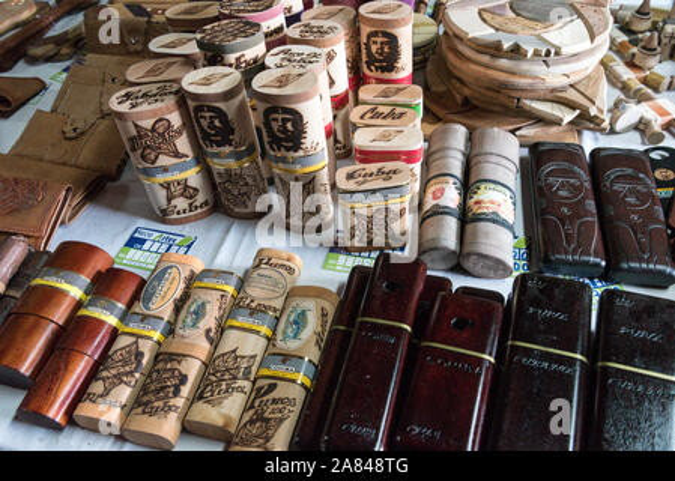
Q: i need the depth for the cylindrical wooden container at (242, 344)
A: roughly 604 mm
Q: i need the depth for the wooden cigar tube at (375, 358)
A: roughly 558 mm
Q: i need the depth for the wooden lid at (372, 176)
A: roughly 659 mm
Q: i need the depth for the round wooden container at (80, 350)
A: roughly 603 mm
